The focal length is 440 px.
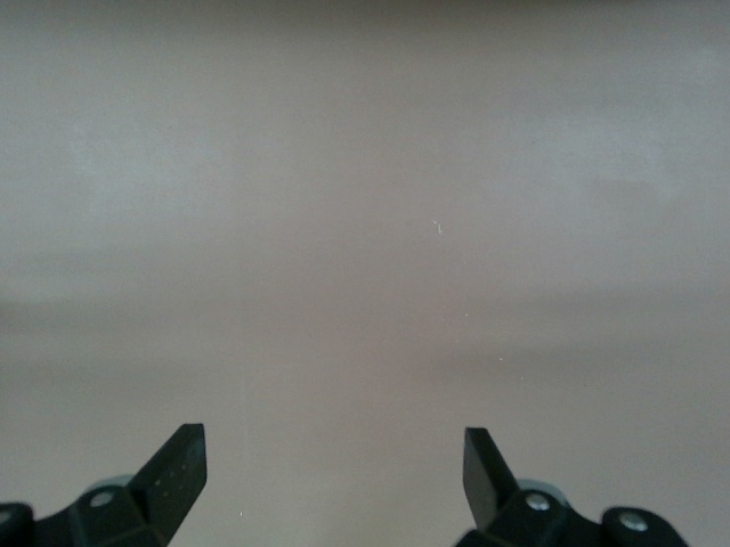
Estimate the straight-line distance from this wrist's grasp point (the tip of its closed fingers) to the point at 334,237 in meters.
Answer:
0.43

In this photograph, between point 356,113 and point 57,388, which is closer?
point 356,113

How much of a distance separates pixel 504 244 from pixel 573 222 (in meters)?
0.10

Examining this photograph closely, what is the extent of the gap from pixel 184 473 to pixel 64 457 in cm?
63.0

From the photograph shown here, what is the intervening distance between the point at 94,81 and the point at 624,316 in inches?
29.69

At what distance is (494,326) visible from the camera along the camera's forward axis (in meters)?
0.60

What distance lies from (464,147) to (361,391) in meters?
0.35

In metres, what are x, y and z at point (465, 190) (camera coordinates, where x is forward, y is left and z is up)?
(0.572, -0.127, 0.110)

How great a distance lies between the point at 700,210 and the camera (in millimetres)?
583

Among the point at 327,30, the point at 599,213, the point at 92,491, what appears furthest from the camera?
the point at 599,213

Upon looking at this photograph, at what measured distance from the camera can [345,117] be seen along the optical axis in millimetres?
556

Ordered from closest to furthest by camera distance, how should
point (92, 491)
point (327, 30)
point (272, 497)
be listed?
point (92, 491)
point (327, 30)
point (272, 497)

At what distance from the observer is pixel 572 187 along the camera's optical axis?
22.63 inches

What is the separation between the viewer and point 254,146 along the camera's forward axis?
1.830 feet

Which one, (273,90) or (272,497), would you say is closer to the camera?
(273,90)

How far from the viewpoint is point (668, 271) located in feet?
1.95

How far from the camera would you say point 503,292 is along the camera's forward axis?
59.1 centimetres

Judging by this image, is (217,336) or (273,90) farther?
(217,336)

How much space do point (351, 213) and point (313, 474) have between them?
1.210 ft

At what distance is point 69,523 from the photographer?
0.10m

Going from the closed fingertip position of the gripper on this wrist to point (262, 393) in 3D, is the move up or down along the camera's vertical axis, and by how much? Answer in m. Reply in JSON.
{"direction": "down", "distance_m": 0.102}

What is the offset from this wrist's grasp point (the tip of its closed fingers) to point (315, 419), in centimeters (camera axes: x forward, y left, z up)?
(44.5, 6.2, -14.0)

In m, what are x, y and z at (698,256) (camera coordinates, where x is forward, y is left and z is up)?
(0.591, -0.448, 0.025)

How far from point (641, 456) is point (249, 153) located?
687 mm

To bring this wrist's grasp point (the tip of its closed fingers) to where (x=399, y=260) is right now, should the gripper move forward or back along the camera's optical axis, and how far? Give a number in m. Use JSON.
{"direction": "forward", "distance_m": 0.418}

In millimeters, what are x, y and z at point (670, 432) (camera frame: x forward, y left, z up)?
(624, -431, -225)

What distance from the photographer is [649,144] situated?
1.869 feet
